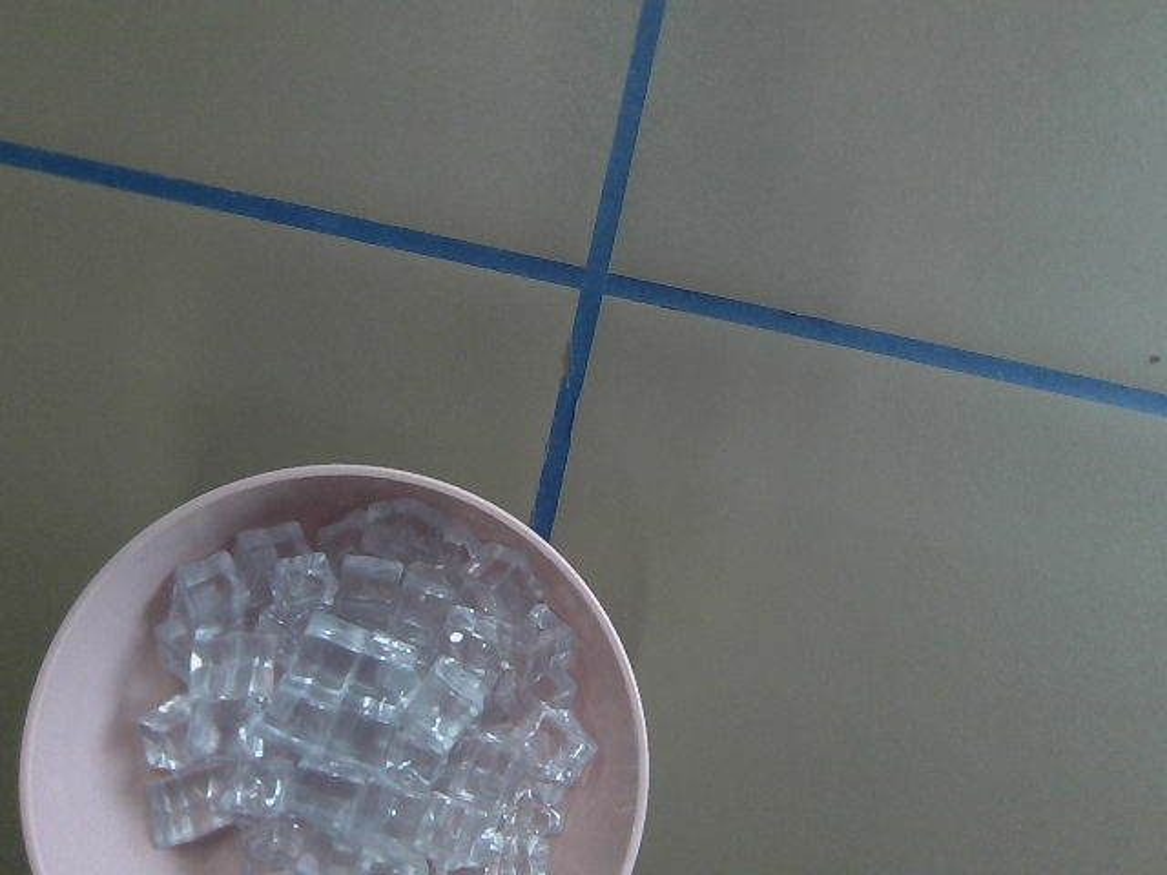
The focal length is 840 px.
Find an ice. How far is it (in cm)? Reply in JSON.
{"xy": [165, 728], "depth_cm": 31.5}
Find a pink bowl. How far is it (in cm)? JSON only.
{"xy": [82, 773], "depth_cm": 29.2}
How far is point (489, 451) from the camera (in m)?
0.376
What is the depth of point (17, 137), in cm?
36.8
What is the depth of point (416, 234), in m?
0.376
